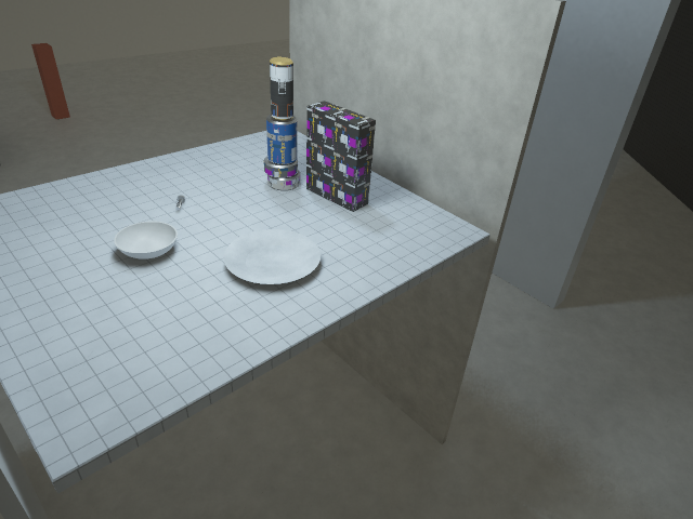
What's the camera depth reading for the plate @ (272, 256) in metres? 1.09 meters
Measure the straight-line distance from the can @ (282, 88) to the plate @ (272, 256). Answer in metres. 0.40 meters
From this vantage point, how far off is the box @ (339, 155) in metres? 1.21 meters
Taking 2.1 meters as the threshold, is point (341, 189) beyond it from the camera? no
